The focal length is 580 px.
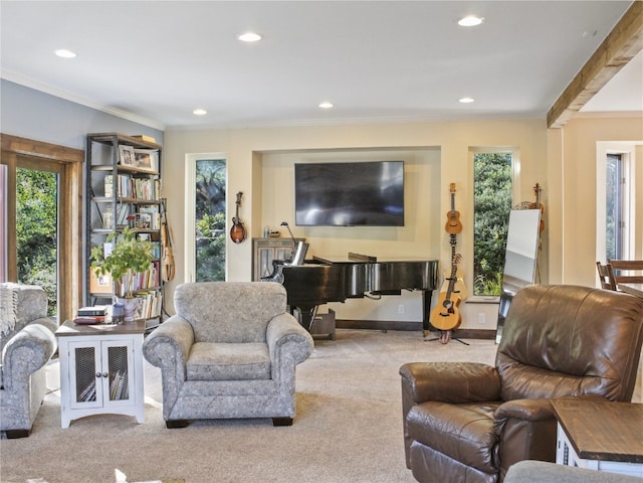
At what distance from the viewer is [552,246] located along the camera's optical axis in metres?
6.39

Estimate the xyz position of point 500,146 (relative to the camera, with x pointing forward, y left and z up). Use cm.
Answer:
(671, -208, 110)

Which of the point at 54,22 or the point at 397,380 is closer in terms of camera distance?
the point at 54,22

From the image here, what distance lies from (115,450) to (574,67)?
432cm

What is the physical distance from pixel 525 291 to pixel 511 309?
0.12 meters

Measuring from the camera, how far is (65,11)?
3.49 metres

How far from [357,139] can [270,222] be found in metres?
1.57

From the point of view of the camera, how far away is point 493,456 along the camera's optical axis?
7.55 feet

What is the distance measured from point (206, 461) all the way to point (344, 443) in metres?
0.79

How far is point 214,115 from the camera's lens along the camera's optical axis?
664 cm

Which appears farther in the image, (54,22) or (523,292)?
(54,22)

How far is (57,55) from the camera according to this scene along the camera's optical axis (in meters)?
4.36

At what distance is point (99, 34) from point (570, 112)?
4.17 metres

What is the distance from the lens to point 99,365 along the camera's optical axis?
12.0 feet

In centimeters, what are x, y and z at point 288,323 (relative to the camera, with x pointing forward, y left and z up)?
(385, 22, -54)

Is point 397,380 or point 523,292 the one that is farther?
point 397,380

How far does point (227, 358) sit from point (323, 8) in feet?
7.18

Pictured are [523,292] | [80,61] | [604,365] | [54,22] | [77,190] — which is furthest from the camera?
[77,190]

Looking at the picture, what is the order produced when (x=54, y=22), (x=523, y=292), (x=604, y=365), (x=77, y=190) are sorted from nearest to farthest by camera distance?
(x=604, y=365) < (x=523, y=292) < (x=54, y=22) < (x=77, y=190)

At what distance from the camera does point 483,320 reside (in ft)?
22.1

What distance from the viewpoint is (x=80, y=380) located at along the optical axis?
3.64 m

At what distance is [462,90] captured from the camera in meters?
5.41

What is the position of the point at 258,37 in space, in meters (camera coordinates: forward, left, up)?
(3.94, 0.43, 1.39)
